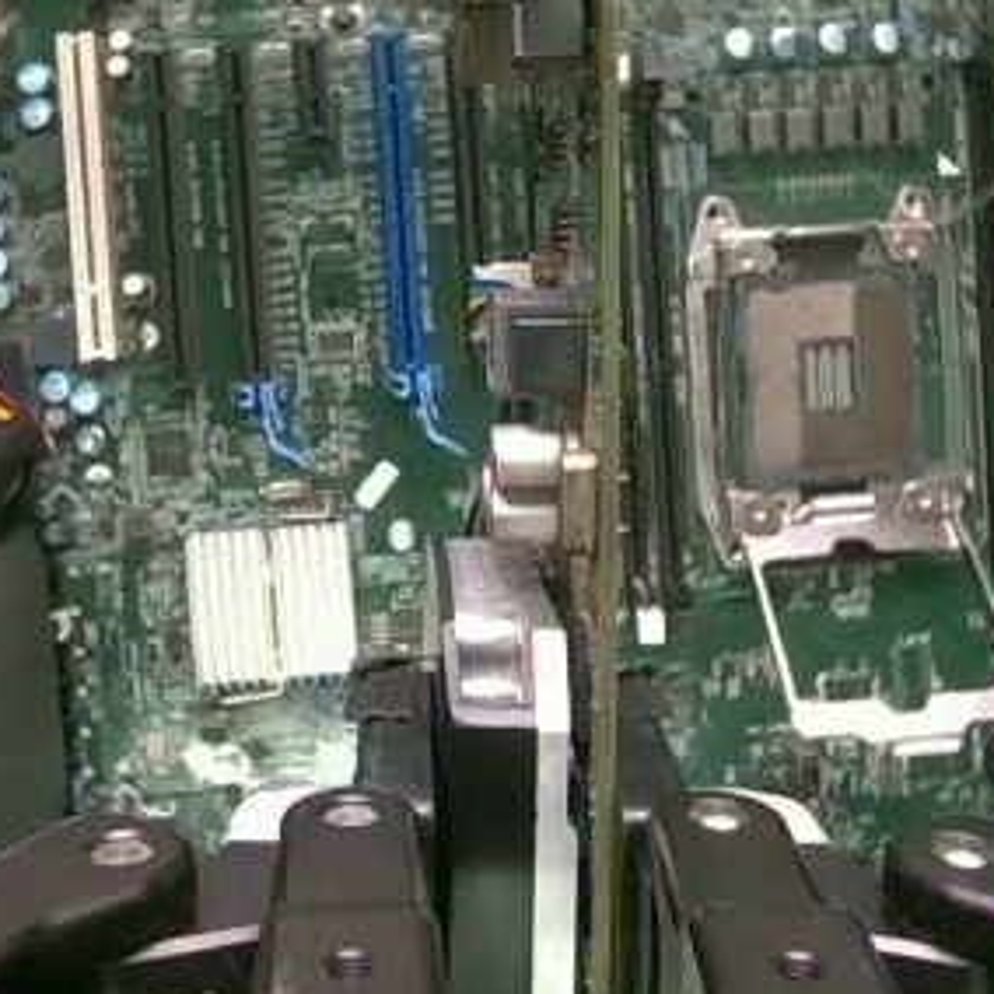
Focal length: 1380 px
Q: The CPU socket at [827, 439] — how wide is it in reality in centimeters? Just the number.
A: 6.6
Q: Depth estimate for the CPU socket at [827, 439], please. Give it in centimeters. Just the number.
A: 38.0
